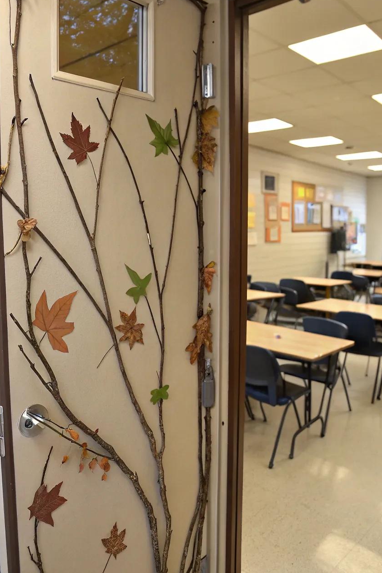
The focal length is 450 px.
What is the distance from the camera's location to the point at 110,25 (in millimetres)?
1329

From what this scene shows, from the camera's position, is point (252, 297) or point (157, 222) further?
point (252, 297)

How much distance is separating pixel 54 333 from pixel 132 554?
0.82 meters

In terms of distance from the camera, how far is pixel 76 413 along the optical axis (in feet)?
4.35

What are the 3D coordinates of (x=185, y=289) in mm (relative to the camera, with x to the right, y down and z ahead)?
(-21, 9, 1608)

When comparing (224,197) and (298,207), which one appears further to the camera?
(298,207)

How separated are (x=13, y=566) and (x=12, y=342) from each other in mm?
593

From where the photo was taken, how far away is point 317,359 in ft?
10.4

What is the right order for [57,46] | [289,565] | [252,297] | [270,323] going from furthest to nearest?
[270,323] > [252,297] > [289,565] > [57,46]

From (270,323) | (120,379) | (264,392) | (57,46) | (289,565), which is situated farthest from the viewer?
(270,323)

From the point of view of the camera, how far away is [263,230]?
7530 millimetres

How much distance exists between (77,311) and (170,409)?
0.53 meters

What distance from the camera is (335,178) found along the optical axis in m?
9.97

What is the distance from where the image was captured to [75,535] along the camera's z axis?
53.5 inches

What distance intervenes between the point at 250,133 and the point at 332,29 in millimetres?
3342

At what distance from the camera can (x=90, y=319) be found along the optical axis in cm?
133

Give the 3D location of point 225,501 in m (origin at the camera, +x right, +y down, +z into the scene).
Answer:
(0.13, 0.84, 1.82)

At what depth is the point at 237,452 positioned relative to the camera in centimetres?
182

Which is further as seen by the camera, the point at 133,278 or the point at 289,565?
the point at 289,565

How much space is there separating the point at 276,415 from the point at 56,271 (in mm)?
3263

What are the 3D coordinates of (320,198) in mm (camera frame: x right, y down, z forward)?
(2675, -1821, 9356)

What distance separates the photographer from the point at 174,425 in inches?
64.2

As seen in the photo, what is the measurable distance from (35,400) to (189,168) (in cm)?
90
